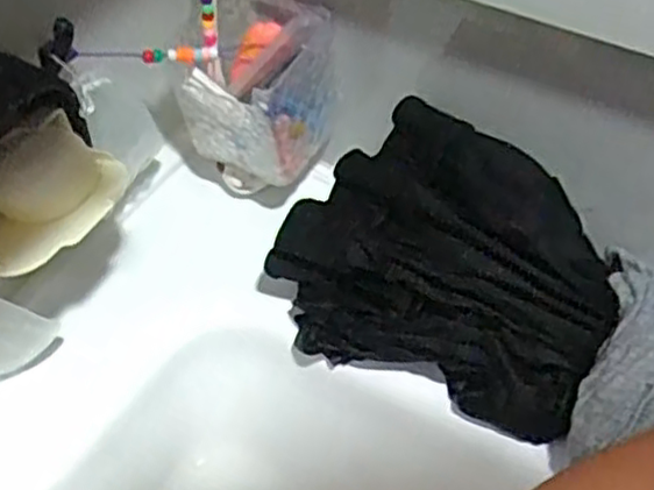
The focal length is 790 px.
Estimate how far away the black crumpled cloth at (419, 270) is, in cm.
51.4
